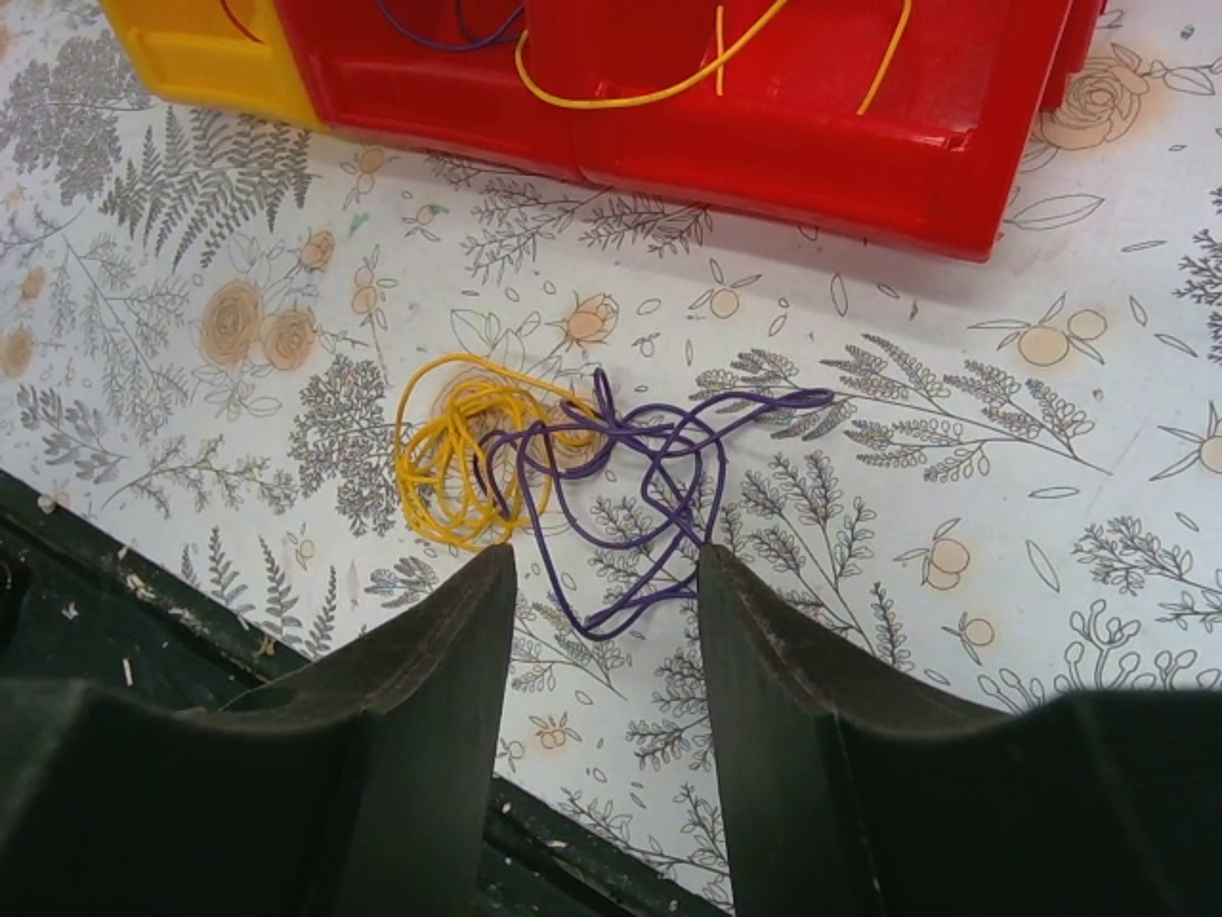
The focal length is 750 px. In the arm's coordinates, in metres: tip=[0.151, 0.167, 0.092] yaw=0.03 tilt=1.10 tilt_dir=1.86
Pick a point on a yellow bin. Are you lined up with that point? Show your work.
Yellow bin: pixel (201, 52)
Going straight down, the gripper lands at: (730, 573)
Error right in the picture ~ -0.203 m
Error up in the picture ~ 0.209 m
Picture right, in the arm's axes = (cos(yaw), sin(yaw)) = (cos(0.03), sin(0.03)) = (1.000, 0.030)
Picture up, in the arm's axes = (-sin(yaw), cos(yaw)) = (-0.030, 1.000)
Move = error right * picture right + error up * picture up = -0.203 * (1.000, 0.030) + 0.209 * (-0.030, 1.000) = (-0.209, 0.203) m
Goal = tip + move = (0.151, 0.167) + (-0.209, 0.203) = (-0.058, 0.370) m
Distance to move = sqrt((-0.209)**2 + 0.203**2) = 0.291 m
Lined up (within 0.02 m)? 0.291 >= 0.02, so no
